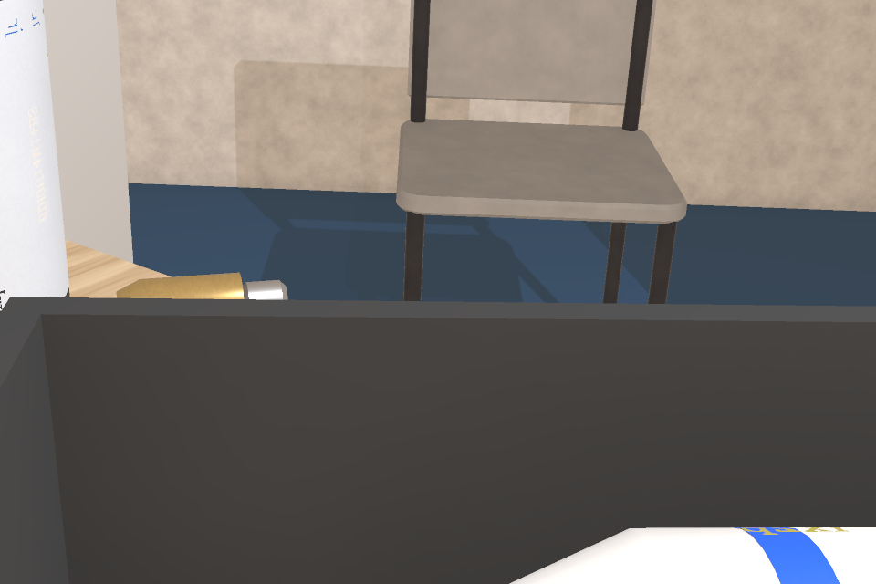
[request] Please tell me the depth of the spot at (584, 326) as seen from the camera. [centimeters]
[reply] 20.8 centimetres or so.
[request] Could you tell me how far apart the spot at (572, 226) and the spot at (862, 350) really are in centimeters?
[reply] ~273.9 centimetres
[request] ok so the spot at (233, 366) and the spot at (572, 226), which one is further away from the camera in this shot
[reply] The spot at (572, 226) is farther.
[request] Estimate how far from the lens the spot at (862, 350) is. [centimeters]
[reply] Around 21.4 centimetres.
[request] what's the real distance the spot at (89, 524) to the spot at (370, 380)
[centimeters]
[reply] 6.0 centimetres
[request] Give me the depth of the spot at (508, 464). [centimeters]
[reply] Maybe 21.9 centimetres.
